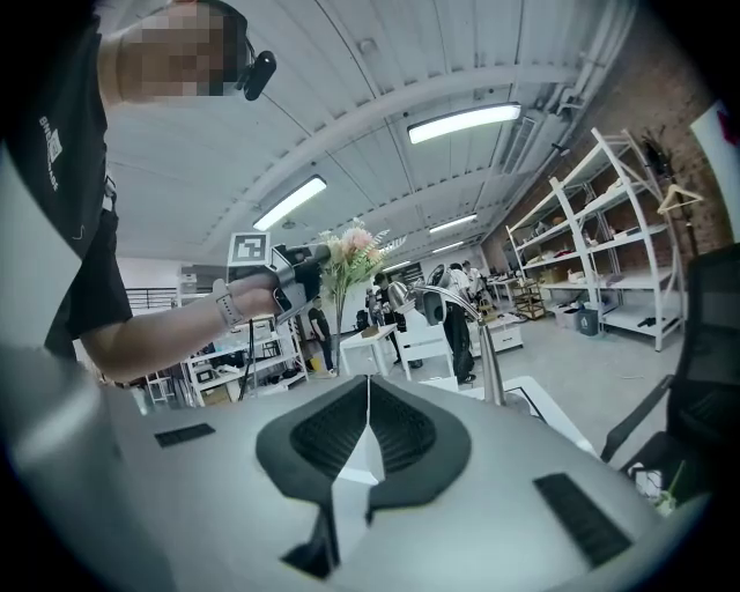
How far apart are the point at <441, 178> and the point at <458, 234> in real space, point to point? (in feet) No need to be exact. Number only. -> 7
Could you estimate how far the point at <422, 365> is from the camera? (in feet) No need to be exact. Number only. -> 8
In terms of distance to the camera, which is greater: the point at <298, 157> or the point at <278, 334>? -> point at <278, 334>
How far back from the lens is the point at <488, 389>? (in feet) No need to be exact. Number only. -> 1
